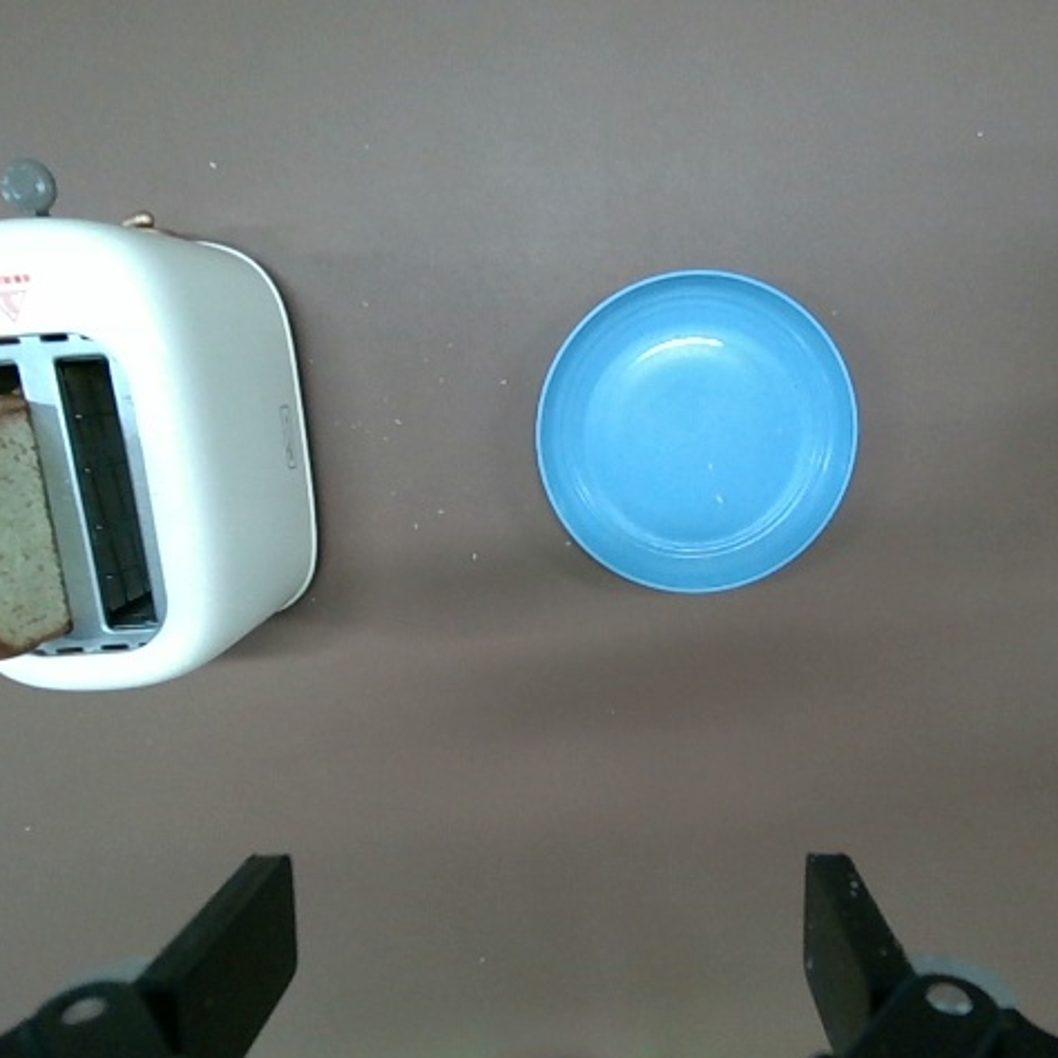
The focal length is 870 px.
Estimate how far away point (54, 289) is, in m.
0.376
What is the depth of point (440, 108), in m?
0.511
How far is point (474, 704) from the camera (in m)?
0.594
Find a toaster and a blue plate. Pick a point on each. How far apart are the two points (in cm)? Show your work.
Toaster: at (141, 340), depth: about 38.5 cm
Blue plate: at (697, 422), depth: about 54.7 cm
Gap across the image: about 26.6 cm
Depth gap = 54.7 - 38.5 = 16.2 cm
Distance = sqrt(gap across the image^2 + depth gap^2) = sqrt(26.6^2 + 16.2^2) = 31.1 cm
